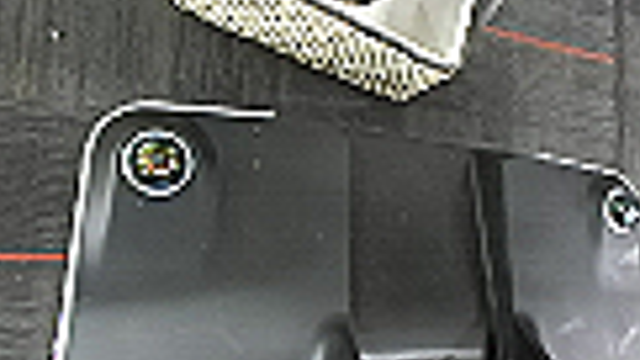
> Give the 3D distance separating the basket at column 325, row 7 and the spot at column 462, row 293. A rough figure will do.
0.38 m
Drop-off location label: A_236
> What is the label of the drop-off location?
The drop-off location is labelled A_236.
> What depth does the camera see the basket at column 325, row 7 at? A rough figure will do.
0.60 m
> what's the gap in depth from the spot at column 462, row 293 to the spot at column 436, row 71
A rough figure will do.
0.14 m
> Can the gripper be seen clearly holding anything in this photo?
No, nothing can be seen clearly held by the gripper.
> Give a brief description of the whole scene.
A glossy dark object with rounded corners and light edges fills much of the lower part of the view. Above it is part of a pale item with a woven-looking side. Both are seen against a dark grey surface with thin red lines.
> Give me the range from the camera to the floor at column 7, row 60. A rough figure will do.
0.63 m
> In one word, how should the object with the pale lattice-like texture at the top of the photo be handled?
Gently
